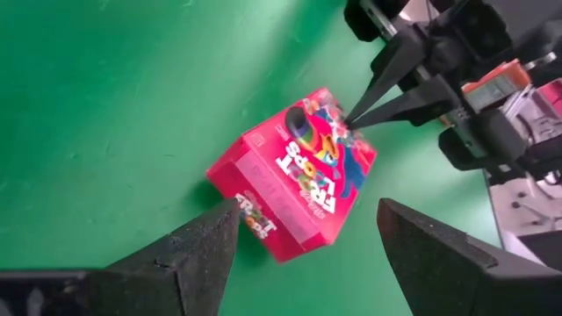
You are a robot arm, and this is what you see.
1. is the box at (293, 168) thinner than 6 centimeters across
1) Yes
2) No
2)
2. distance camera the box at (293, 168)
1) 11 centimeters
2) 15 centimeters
2)
